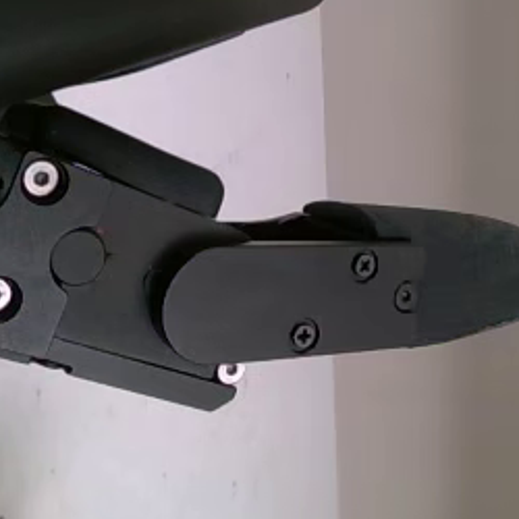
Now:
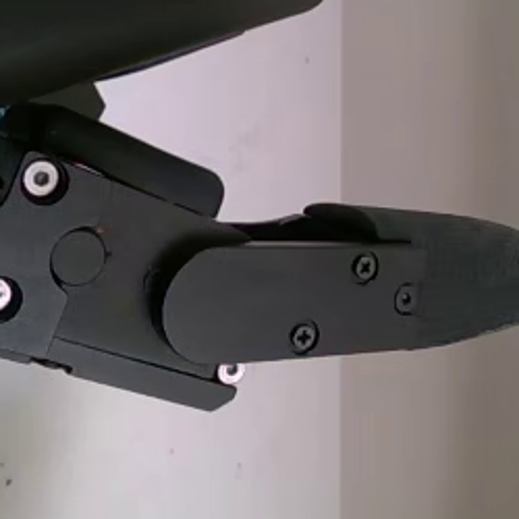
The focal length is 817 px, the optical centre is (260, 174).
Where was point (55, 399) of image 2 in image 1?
[45, 434]
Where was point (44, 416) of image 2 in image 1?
[35, 452]
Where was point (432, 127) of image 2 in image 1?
[417, 135]
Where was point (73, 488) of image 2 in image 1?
out of view
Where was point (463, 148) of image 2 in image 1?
[449, 155]
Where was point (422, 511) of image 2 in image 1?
[421, 516]
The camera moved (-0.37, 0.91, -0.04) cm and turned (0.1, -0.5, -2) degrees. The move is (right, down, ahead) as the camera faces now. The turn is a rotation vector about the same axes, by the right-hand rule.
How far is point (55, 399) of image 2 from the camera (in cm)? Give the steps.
Match in image 1: (45, 434)
Lens distortion: small
Without the rotation = (45, 434) rotated by (-0.1, 0.5, 2) degrees = (44, 427)
Disparity in y = 427 - 399 = 28 px
Pixels from centre = 427 - 174 = 253 px
Depth = (focal length * move down - pixels from centre * move ahead) / disparity = (817 * 0.91 - 253 * (-0.04)) / 28 = (743.47 - (-10.12)) / 28 = 753.59 / 28 = 26.9 cm
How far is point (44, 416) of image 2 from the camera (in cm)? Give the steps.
Match in image 1: (35, 452)
Lens distortion: small
Without the rotation = (35, 452) rotated by (-0.1, 0.5, 2) degrees = (33, 445)
Disparity in y = 445 - 416 = 29 px
Pixels from centre = 445 - 174 = 271 px
Depth = (focal length * move down - pixels from centre * move ahead) / disparity = (817 * 0.91 - 271 * (-0.04)) / 29 = (743.47 - (-10.84)) / 29 = 754.31 / 29 = 26.0 cm
